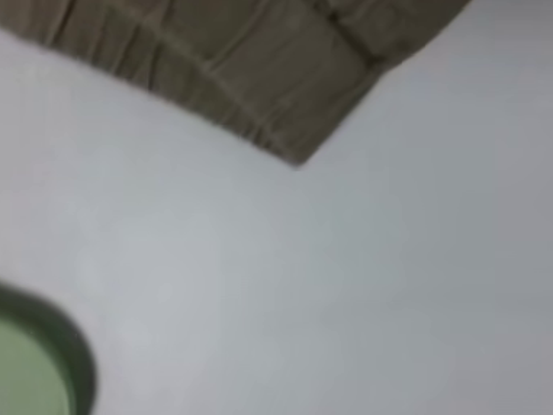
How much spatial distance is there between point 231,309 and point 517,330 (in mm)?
105

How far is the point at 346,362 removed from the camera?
33.0 centimetres

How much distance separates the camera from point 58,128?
329mm

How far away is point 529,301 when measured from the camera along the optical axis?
1.030 ft

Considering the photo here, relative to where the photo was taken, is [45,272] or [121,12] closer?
[121,12]

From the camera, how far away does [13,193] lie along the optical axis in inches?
13.27

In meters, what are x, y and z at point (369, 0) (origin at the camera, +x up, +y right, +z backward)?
(0.066, 0.029, -0.283)

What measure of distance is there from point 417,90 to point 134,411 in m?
0.165

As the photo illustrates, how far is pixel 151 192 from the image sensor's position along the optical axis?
0.328m

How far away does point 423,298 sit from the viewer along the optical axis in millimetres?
320

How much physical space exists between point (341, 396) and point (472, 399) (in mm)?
49

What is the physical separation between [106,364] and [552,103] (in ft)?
0.632

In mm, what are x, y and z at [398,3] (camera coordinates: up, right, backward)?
(66, 39, -284)

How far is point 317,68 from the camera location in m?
0.288

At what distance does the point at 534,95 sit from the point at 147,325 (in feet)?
0.545

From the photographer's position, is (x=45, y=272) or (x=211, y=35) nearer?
(x=211, y=35)

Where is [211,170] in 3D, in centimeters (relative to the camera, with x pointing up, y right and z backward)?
(1.3, -2.4, -32.3)

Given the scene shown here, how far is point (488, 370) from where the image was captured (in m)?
0.322

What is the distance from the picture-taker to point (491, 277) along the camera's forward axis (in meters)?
0.314

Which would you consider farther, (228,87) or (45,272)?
(45,272)
